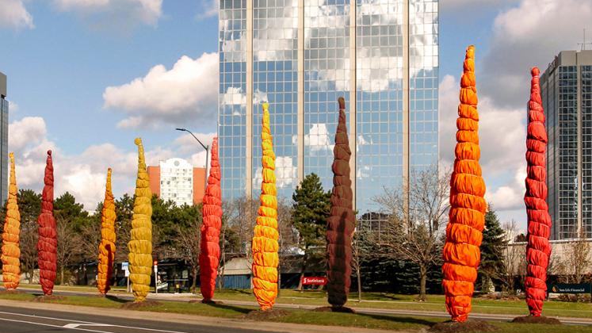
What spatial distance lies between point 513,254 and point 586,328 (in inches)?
1466

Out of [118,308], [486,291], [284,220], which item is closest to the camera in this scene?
[118,308]

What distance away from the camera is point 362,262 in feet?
218

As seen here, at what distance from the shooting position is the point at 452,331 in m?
24.0

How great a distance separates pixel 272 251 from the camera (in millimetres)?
30557

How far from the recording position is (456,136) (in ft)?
82.7

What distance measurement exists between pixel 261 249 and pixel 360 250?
3162 centimetres

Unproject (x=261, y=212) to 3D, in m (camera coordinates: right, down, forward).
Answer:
(-1.42, 1.86, 30.65)

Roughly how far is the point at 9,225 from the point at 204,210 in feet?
50.6

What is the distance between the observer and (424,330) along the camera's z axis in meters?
24.8

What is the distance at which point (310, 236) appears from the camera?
68.9m

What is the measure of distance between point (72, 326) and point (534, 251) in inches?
688

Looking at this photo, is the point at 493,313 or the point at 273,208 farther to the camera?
the point at 493,313

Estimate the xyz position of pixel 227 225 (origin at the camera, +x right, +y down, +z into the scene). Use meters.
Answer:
(-6.52, 5.65, 71.96)

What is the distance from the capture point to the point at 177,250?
71093mm

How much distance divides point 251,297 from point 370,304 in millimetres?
9817

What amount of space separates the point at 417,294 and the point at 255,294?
33.0m

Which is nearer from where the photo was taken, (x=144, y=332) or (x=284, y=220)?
(x=144, y=332)

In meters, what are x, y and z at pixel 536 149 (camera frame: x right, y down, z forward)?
(8.98, -0.64, 28.13)

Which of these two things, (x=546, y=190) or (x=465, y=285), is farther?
(x=546, y=190)

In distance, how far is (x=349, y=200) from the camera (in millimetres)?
32583

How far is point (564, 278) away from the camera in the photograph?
57979 millimetres

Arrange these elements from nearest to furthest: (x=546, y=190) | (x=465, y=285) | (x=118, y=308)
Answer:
(x=465, y=285) < (x=546, y=190) < (x=118, y=308)
